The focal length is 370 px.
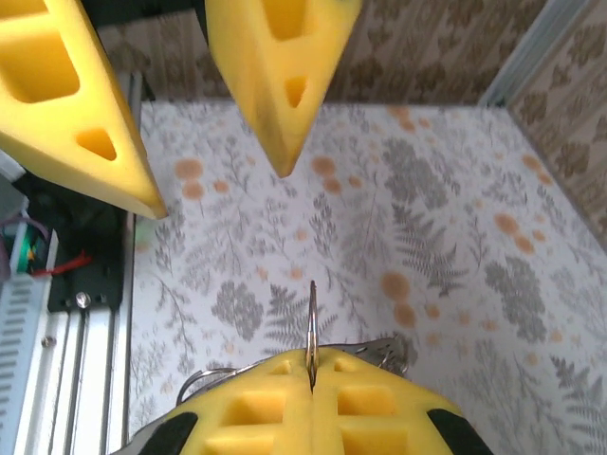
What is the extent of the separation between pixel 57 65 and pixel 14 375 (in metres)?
0.41

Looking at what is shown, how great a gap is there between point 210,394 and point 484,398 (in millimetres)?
454

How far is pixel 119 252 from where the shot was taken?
0.43 meters

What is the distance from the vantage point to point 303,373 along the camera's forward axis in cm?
7.7

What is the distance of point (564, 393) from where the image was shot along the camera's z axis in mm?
447

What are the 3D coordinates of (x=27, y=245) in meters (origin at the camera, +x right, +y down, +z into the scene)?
(-0.327, 0.022, 0.429)

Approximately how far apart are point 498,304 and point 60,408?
0.52 meters

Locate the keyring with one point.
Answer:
[311, 313]

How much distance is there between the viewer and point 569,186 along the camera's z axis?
68.7cm

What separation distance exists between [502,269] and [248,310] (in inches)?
14.47

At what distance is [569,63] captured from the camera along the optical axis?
67.3 cm

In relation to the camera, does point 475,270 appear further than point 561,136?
No

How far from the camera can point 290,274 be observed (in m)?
0.47

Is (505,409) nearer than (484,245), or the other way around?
(505,409)

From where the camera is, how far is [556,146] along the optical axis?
0.71 metres

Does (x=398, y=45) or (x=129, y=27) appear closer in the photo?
(x=129, y=27)

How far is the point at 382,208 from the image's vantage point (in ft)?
1.83

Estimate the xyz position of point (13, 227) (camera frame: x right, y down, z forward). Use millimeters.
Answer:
(-351, 1, 439)
